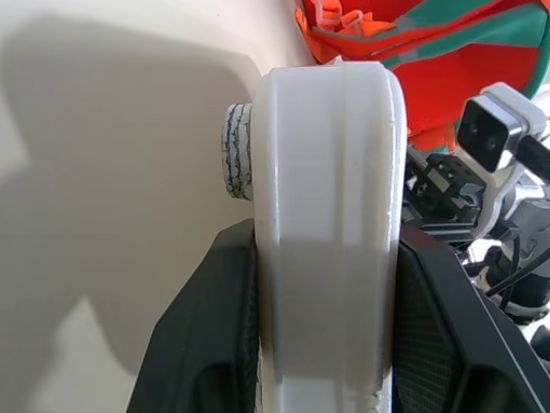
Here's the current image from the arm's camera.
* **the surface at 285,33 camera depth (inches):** 12.8
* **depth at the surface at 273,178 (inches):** 3.0
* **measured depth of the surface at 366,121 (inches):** 2.9
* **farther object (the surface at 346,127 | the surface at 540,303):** surface at 540,303
